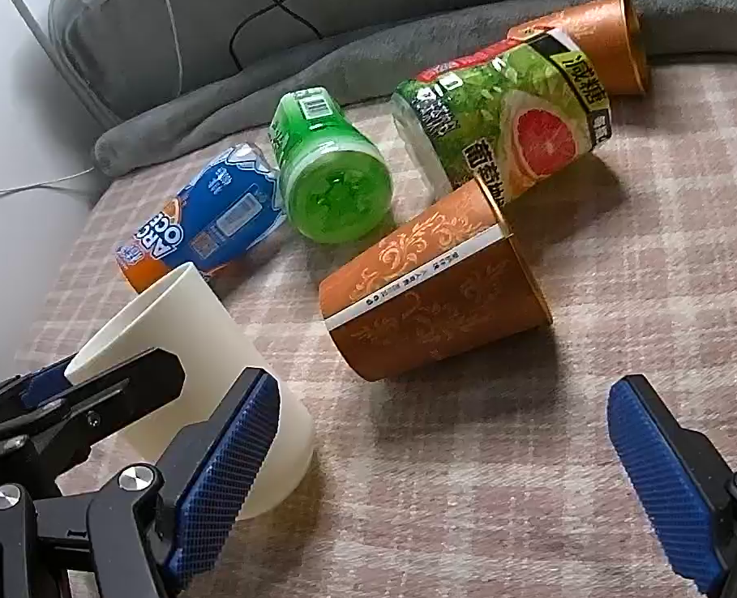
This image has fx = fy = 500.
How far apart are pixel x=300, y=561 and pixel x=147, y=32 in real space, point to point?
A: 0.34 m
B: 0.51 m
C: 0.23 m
B
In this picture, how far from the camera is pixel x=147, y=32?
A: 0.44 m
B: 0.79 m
A
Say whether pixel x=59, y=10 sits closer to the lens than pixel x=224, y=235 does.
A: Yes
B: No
B
